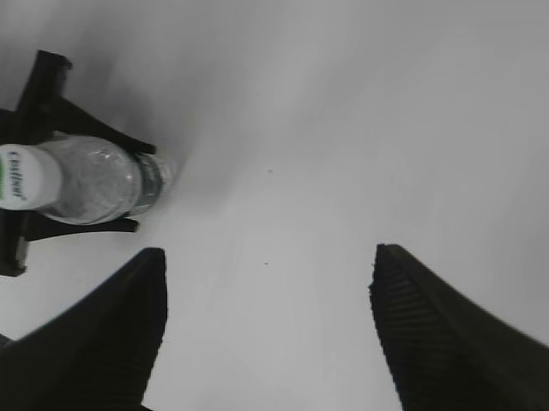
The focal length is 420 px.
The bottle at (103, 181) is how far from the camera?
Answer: Depth: 25.9 centimeters.
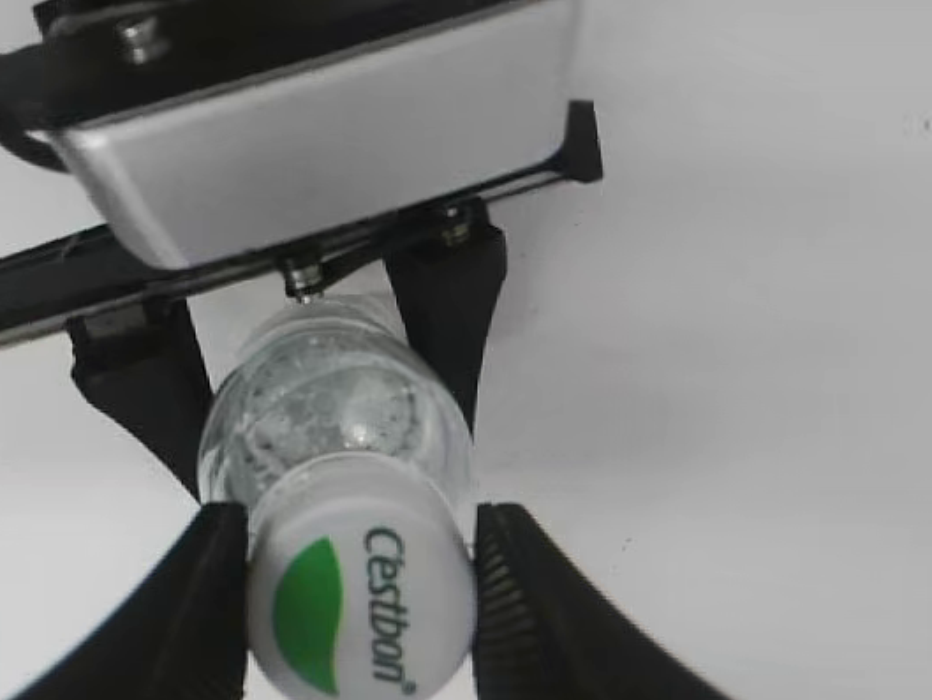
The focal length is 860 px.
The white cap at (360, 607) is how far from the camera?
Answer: Depth: 10.9 centimeters.
